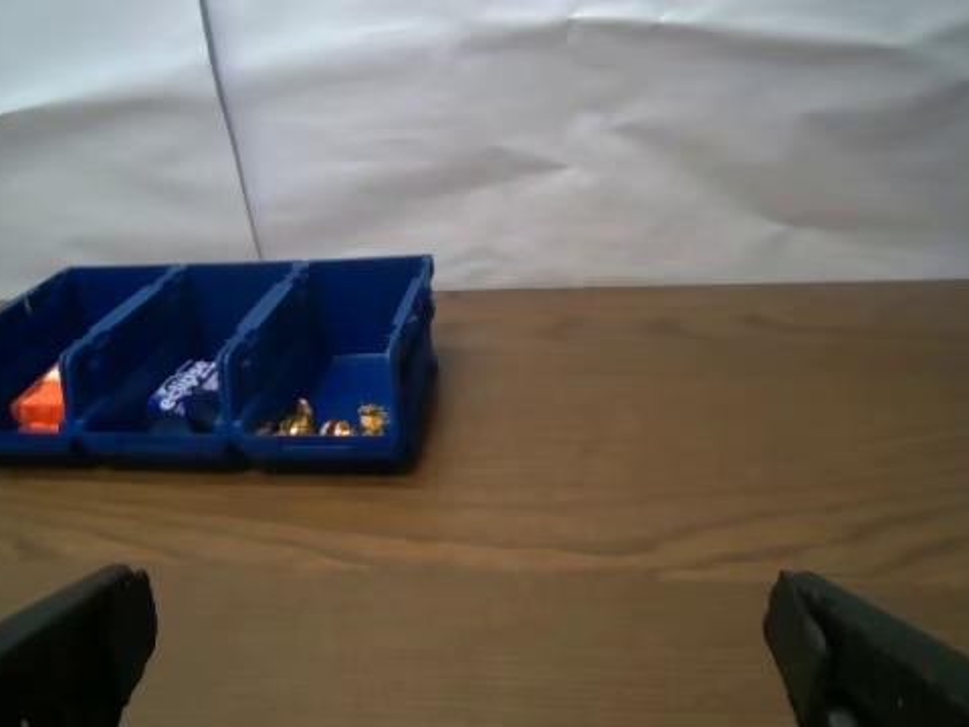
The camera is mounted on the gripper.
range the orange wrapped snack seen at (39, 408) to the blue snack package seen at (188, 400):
9 cm
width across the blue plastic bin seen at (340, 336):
13 cm
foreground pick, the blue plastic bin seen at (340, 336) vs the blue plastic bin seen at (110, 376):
the blue plastic bin seen at (110, 376)
